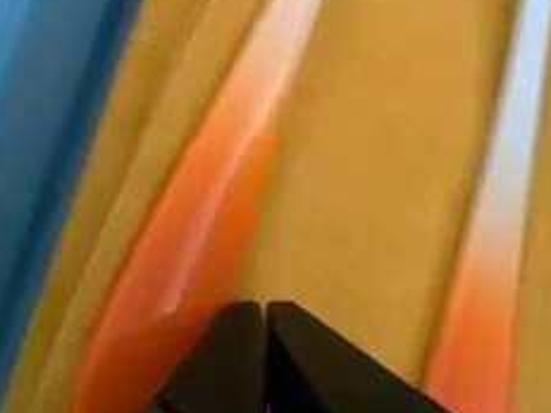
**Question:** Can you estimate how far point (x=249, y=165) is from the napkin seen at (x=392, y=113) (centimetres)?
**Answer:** About 2.6 centimetres

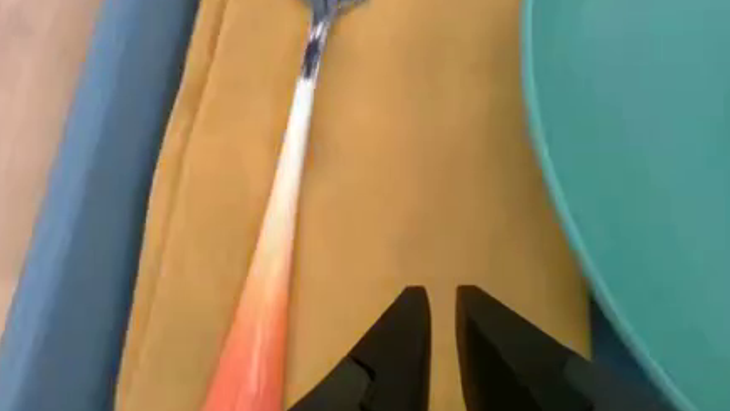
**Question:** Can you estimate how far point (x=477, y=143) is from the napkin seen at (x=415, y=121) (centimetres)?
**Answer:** About 1.8 centimetres

